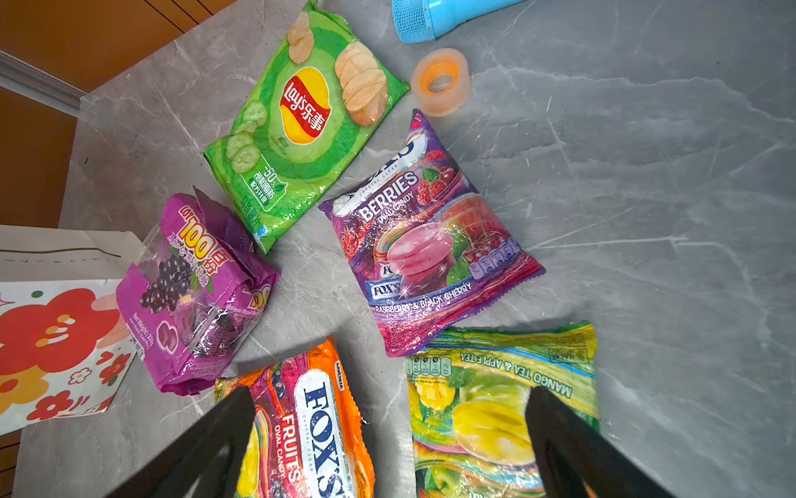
**Shift the hand to face the chips @ (301, 120): how much over and up or down? [mm] No need to be exact.**
Left by 94 millimetres and up by 59 millimetres

**Along the approach axis, how far is the chips @ (301, 120) ahead of the jaws? [mm] No need to be exact.**
About 278 millimetres

